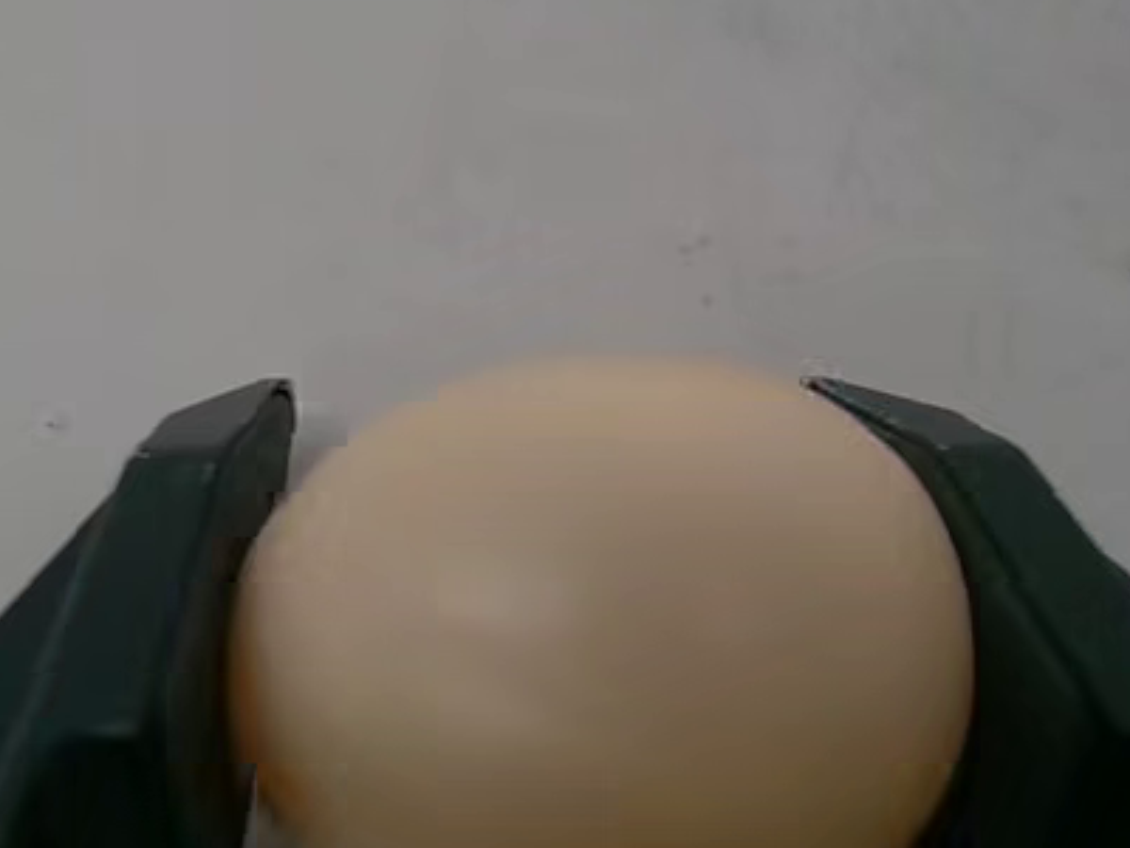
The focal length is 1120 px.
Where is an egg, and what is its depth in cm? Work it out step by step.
Position in the image: (603, 640)
Endpoints: (233, 660), (970, 660)
Size in pixels = 970 - 233 = 737 px
True size ≈ 4.5 cm
Distance from the camera = focal length * true size / size in pixels = 1120 * 4.5 / 737 = 6.8 cm
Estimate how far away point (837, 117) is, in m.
0.122
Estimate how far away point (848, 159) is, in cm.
11.9
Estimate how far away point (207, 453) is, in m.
0.079
